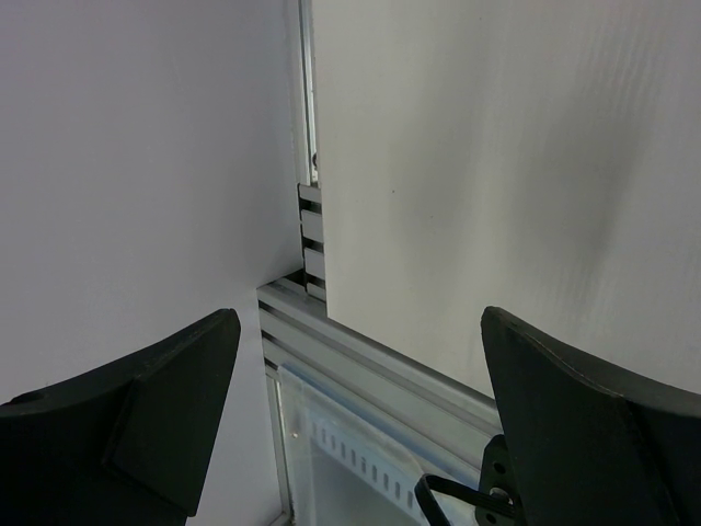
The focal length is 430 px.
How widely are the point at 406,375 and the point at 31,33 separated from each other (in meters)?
0.267

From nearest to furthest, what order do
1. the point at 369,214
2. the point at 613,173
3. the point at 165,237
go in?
the point at 613,173, the point at 369,214, the point at 165,237

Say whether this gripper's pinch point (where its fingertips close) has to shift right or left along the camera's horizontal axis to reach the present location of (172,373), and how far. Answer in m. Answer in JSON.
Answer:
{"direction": "left", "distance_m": 0.044}

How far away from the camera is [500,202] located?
0.186 m

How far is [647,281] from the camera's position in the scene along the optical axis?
156 mm

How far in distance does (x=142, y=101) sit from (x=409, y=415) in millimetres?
252

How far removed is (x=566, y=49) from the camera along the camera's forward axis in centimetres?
15.0

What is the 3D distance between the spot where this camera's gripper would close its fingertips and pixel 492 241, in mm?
82

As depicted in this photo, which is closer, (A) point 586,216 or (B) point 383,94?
(A) point 586,216

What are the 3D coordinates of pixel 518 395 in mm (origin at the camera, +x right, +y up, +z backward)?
(43, -35, -113)

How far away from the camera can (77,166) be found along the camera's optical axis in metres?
0.236

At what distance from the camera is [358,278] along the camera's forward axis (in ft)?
0.873

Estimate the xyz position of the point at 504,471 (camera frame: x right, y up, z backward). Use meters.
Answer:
(0.080, -0.112, -0.229)

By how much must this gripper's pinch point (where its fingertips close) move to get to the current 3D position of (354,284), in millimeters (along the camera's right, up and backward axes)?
(-2, 6, -122)

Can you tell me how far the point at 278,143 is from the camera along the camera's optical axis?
32.5cm

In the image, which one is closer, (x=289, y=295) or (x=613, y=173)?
(x=613, y=173)

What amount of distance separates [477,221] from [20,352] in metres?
0.260

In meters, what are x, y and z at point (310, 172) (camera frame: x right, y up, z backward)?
(-0.032, 0.064, -0.300)

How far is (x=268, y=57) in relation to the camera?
29.7 centimetres

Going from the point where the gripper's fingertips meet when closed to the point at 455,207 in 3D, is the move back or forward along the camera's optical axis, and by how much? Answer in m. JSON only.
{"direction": "forward", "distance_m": 0.054}

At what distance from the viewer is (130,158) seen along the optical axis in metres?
0.255

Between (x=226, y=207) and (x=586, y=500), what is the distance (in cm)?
28.3

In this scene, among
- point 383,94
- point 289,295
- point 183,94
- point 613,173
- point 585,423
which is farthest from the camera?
point 289,295

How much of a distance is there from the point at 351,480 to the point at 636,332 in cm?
26.2

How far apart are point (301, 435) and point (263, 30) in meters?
0.325

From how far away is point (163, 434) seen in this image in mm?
95

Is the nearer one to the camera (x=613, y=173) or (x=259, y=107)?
(x=613, y=173)
